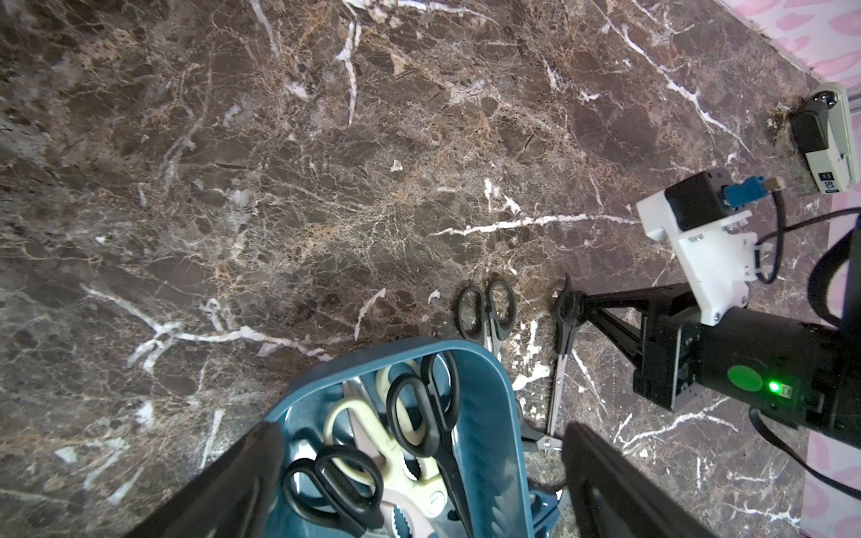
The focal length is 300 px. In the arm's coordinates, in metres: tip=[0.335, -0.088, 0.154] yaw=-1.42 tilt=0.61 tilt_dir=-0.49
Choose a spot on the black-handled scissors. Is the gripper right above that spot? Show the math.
Black-handled scissors: at (357, 514)
Going straight down, the gripper lands at: (367, 368)
Gap right in the picture ≈ 0.002 m
Gap up in the picture ≈ -0.101 m
Picture right, in the arm's axes = (cos(yaw), sin(yaw)) = (cos(-1.42), sin(-1.42)) = (0.150, -0.989)
Picture up, in the arm's axes = (-sin(yaw), cos(yaw)) = (0.989, 0.150)
Move = gap right * picture right + gap up * picture up = 0.002 * (0.150, -0.989) + (-0.101) * (0.989, 0.150) = (-0.100, -0.017) m
Target = tip + move = (0.335, -0.088) + (-0.100, -0.017) = (0.235, -0.105) m
Length of the move = sqrt((-0.100)^2 + (-0.017)^2) = 0.101 m
Lined up (within 0.02 m)? 0.101 >= 0.02, so no
